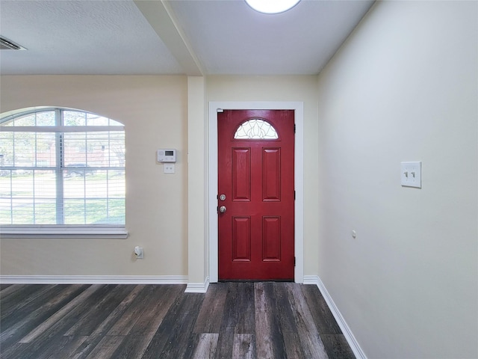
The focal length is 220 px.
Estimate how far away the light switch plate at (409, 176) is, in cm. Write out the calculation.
Opposite edges: (411, 161), (411, 187)
Actual span ≈ 12.5 cm
Apparent span = 187 - 161 = 26 px
Distance = focal length * actual span / apparent span = 220 * 12.5 / 26 = 105.8 cm
